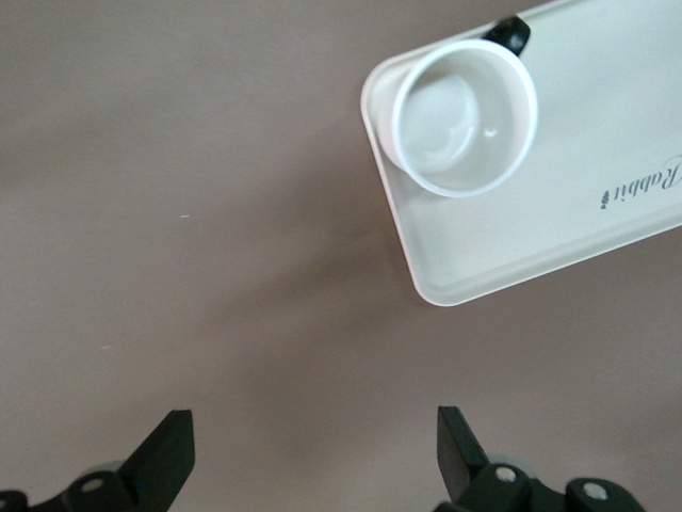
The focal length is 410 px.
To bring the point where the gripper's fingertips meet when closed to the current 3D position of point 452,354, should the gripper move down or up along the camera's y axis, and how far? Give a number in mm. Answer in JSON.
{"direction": "down", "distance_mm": 32}

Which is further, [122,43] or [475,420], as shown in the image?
[475,420]

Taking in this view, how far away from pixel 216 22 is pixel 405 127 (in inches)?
6.45

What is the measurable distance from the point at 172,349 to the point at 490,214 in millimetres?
317

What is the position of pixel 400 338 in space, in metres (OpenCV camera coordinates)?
(0.054, 0.076, 0.402)

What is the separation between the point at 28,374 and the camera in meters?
0.372

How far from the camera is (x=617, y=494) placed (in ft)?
0.307

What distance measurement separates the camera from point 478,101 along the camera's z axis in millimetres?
343

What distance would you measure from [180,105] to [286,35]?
9.7cm

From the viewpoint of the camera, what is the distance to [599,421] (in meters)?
0.461

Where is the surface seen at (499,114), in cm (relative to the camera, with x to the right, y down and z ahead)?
(12.0, -11.3, 32.0)

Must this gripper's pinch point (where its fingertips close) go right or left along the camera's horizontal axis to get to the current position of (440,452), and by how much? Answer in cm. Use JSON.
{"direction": "right", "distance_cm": 4.4}

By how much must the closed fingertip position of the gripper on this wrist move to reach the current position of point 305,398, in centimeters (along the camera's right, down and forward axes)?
(-2.9, 7.5, 24.6)

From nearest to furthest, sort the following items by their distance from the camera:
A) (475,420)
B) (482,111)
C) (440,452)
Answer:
(440,452)
(482,111)
(475,420)

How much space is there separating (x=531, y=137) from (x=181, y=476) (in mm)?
262

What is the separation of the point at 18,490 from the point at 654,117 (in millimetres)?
694

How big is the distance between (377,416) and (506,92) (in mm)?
322

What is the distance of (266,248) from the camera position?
360mm

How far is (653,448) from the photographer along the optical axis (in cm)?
48.2

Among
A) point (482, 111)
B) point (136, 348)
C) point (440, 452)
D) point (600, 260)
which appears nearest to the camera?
point (440, 452)

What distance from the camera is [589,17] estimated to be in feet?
1.084

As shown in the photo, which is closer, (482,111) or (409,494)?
(482,111)

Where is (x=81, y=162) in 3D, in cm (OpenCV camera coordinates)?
(-20.8, -7.7, 32.3)

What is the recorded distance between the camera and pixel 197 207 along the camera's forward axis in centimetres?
34.3

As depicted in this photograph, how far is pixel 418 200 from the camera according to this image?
0.361m

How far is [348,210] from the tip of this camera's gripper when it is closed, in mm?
221
